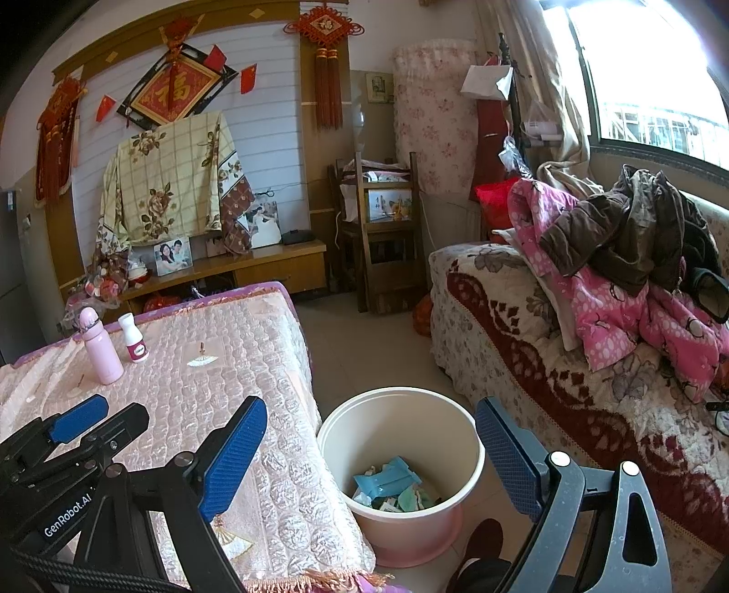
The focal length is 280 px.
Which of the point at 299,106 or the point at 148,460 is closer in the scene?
the point at 148,460

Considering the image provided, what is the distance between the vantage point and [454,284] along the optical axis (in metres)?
0.779

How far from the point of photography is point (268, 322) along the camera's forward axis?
0.617 meters

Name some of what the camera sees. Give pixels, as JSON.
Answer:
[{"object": "trash bin", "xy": [401, 524]}]

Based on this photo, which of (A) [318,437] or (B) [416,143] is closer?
(A) [318,437]

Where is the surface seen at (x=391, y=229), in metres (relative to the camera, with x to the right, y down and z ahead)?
(0.136, -0.527, 1.516)

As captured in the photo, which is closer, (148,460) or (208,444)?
(208,444)

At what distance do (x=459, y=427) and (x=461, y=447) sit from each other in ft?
0.121

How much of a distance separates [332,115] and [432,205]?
3.018 feet

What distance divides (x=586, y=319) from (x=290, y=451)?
1.843 ft

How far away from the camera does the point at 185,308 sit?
744 mm

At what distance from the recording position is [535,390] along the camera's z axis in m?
0.517

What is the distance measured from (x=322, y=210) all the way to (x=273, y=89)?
95.6 centimetres

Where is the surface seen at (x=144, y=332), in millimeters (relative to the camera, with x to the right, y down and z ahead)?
(-636, 26, 617)

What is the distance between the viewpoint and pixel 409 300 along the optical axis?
5.281ft

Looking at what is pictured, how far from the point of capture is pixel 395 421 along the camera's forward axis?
0.537 metres

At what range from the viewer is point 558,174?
2.996 feet

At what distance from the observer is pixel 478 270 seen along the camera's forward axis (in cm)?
71.6
